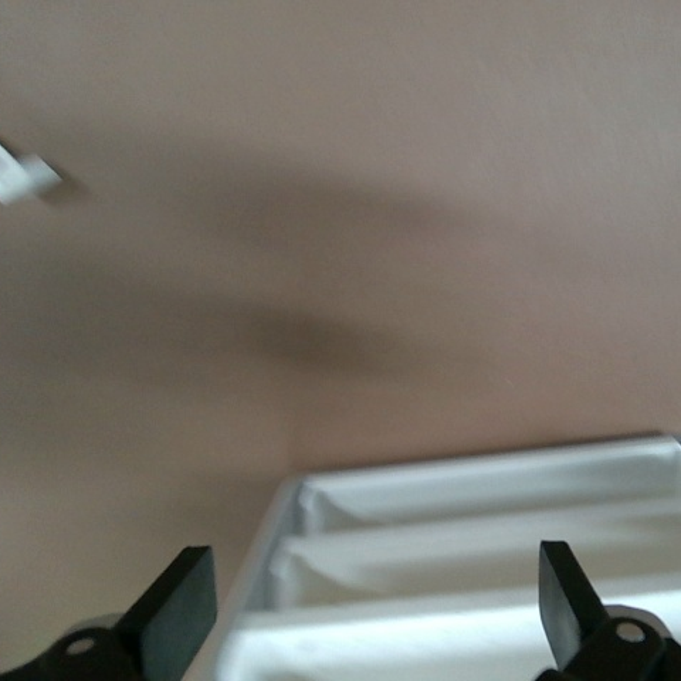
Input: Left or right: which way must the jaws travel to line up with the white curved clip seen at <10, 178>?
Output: left
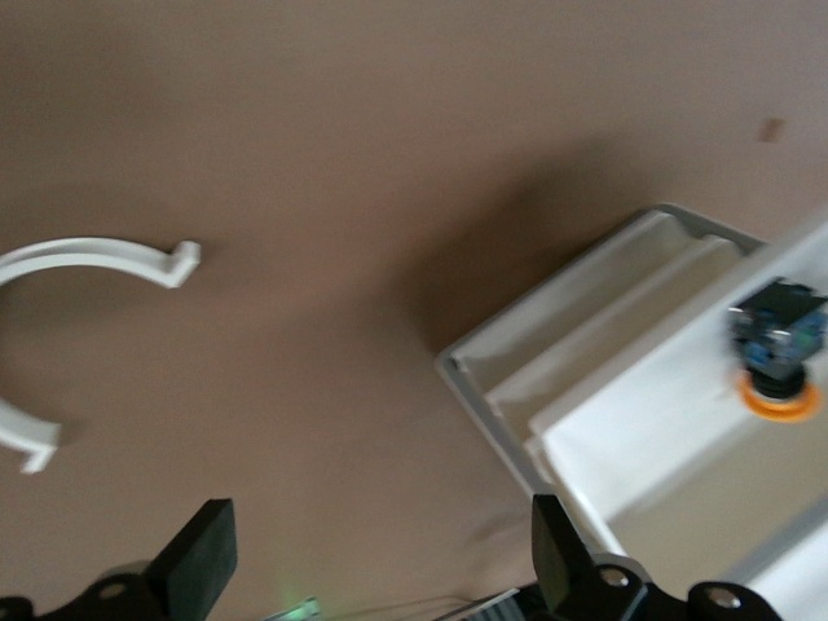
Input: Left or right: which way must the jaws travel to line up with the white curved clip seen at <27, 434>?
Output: left
